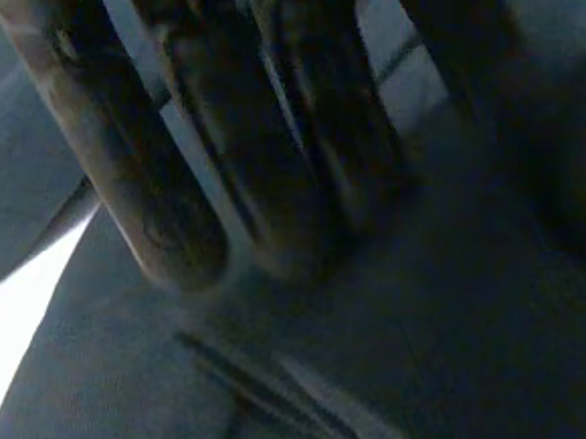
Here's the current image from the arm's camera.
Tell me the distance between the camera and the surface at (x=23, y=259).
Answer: 255 mm
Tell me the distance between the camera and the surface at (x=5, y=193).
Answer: 258 mm
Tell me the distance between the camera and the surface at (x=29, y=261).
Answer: 254 mm
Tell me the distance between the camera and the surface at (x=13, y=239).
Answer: 256 mm
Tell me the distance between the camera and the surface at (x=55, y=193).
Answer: 258 mm
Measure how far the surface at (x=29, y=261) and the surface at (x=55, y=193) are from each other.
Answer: 23 mm
